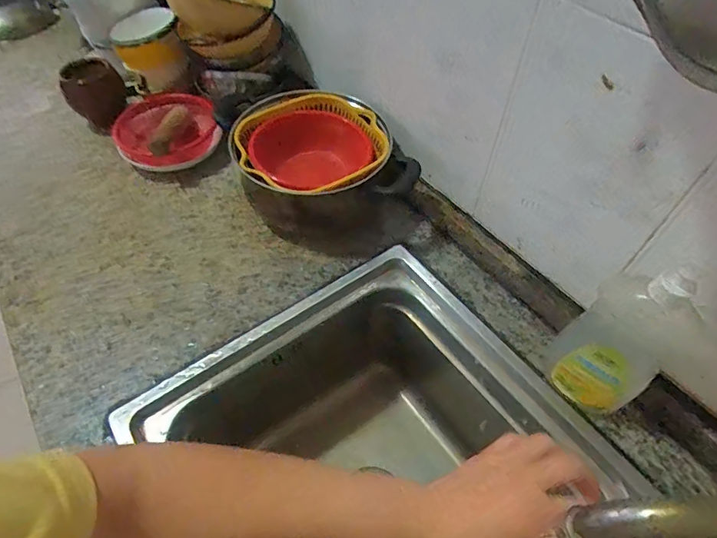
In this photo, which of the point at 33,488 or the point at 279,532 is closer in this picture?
the point at 33,488

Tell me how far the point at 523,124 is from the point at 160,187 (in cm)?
61.5

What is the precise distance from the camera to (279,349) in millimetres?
594

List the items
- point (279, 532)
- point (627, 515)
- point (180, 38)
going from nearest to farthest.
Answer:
point (627, 515), point (279, 532), point (180, 38)

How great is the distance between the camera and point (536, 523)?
302 mm

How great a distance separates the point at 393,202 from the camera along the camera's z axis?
2.254ft

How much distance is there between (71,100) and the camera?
3.294 feet

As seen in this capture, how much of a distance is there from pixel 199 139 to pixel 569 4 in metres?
0.613

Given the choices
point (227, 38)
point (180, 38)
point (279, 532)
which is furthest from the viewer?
point (180, 38)

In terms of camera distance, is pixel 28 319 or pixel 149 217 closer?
pixel 28 319

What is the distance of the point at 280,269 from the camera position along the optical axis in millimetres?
663

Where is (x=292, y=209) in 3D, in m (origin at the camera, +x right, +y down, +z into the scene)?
(-0.094, -0.085, 0.629)

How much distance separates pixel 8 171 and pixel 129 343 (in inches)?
21.28

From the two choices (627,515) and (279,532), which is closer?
(627,515)

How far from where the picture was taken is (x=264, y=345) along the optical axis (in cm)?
58.5

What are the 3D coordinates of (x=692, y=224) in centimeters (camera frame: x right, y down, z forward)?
(30.2, -4.0, 40.0)

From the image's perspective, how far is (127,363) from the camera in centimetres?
57.3

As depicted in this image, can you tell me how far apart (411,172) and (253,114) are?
0.273 metres

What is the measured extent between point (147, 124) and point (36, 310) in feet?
1.320

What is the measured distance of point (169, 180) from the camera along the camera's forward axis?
798 millimetres

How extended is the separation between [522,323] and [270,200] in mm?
391

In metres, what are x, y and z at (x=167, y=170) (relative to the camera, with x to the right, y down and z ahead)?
(-0.342, -0.177, 0.791)

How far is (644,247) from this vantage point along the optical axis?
1.472ft
